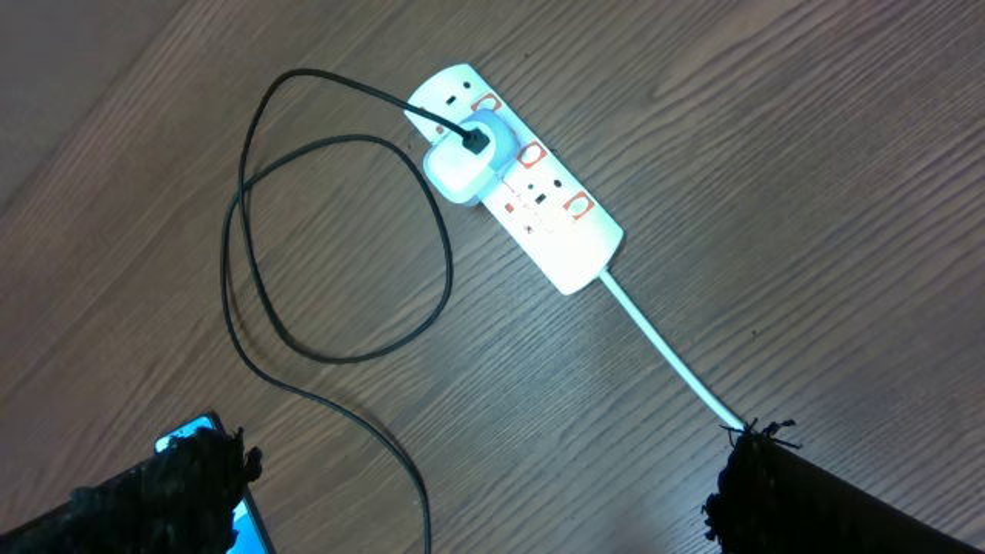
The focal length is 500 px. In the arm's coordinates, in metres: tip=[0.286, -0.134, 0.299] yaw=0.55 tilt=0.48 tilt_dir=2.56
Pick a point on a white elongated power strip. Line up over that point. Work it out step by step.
White elongated power strip: at (565, 231)
Spot straight below the gripper: (573, 318)
Offset right in the image ≈ -0.005 m
Offset up in the image ≈ 0.068 m
Image right, in the arm's axes = (cos(yaw), sin(yaw)) = (cos(0.55), sin(0.55)) = (0.853, 0.523)
Image up, in the arm's axes = (-sin(yaw), cos(yaw)) = (-0.523, 0.853)
Move = offset right * image right + offset up * image up = -0.005 * (0.853, 0.523) + 0.068 * (-0.523, 0.853) = (-0.040, 0.055) m
Goal = tip + move = (0.286, -0.134) + (-0.040, 0.055) = (0.246, -0.079) m
Distance to move = sqrt((-0.040)^2 + 0.055^2) = 0.068 m
Already lined up (within 0.02 m)? 0.068 >= 0.02, so no
